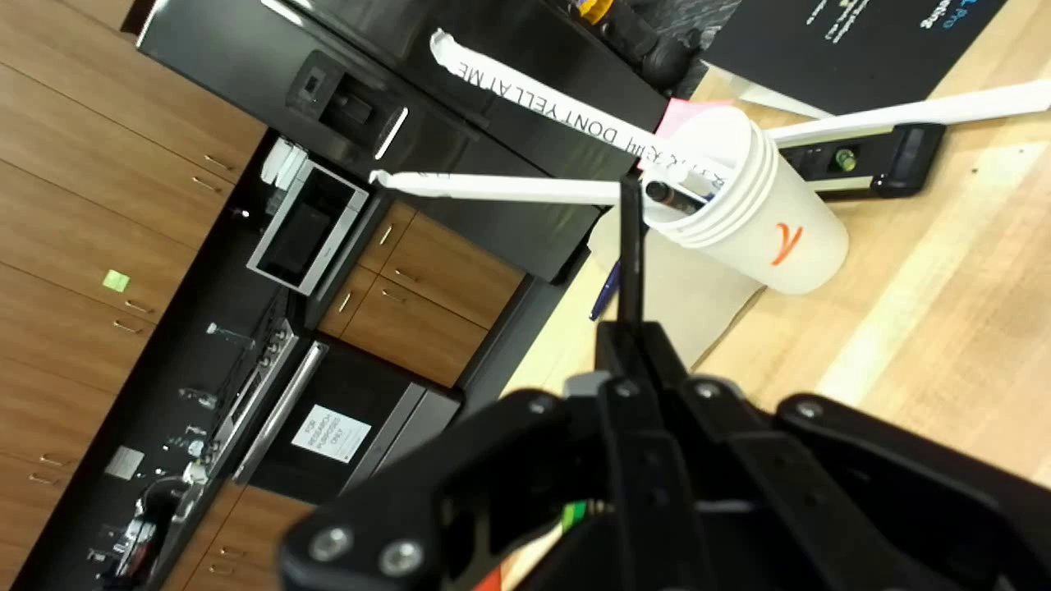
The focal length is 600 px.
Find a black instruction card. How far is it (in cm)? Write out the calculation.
Location: (848, 54)
Edge pixels: (703, 57), (959, 57)
Span in the image = 959 - 703 = 256 px
True span ≈ 18.1 cm
Depth = focal length * true span / span in the image = 600 * 18.1 / 256 = 42.4 cm
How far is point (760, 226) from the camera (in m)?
0.336
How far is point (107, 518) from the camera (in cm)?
306.0
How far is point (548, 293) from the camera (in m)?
2.744
